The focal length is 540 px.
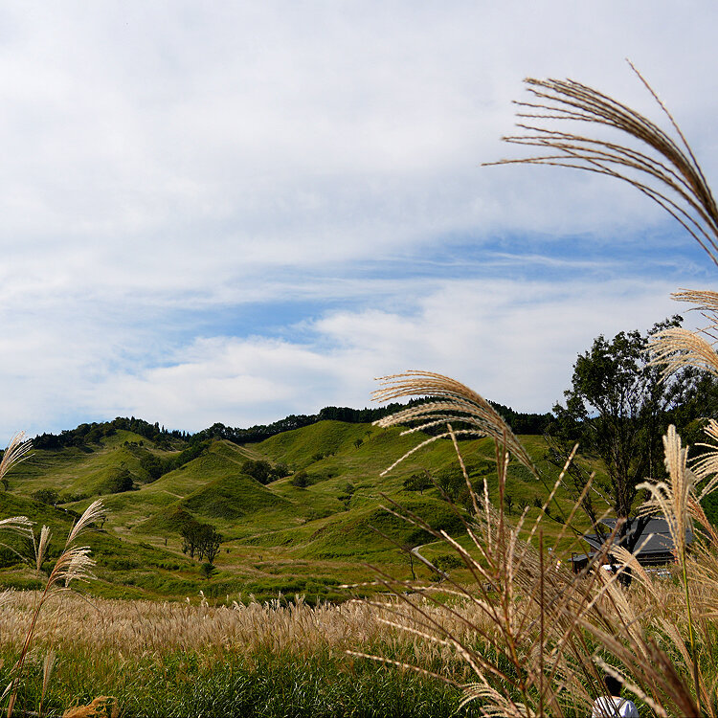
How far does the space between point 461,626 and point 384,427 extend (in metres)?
5.66

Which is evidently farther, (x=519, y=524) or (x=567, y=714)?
(x=567, y=714)

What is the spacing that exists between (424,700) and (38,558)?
11.3 ft

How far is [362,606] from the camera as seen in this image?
695 cm

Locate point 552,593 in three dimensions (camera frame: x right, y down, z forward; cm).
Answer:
(71, 85, 197)

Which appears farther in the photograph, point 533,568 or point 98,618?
point 98,618

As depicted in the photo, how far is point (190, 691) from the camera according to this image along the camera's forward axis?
4844 mm

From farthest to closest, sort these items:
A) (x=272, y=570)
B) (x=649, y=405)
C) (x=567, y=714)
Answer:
(x=272, y=570) > (x=649, y=405) > (x=567, y=714)

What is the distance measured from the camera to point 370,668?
5387mm

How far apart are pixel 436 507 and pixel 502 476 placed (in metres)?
73.8

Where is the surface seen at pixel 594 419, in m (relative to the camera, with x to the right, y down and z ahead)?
(11.00, 2.83, 25.14)

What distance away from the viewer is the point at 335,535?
2869 inches

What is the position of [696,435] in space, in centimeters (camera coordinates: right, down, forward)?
(1372, 309, 2194)

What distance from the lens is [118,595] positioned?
31531mm

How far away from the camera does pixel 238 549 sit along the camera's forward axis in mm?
77812

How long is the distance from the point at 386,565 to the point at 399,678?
6079 cm

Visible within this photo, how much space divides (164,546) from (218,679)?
79.1 metres

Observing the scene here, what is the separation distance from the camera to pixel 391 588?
65.5 inches

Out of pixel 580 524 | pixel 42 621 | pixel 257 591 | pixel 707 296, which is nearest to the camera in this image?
pixel 707 296

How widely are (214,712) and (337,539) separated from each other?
231 feet

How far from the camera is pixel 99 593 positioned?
105 feet

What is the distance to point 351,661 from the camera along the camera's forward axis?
5234mm

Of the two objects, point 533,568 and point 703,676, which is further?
point 703,676
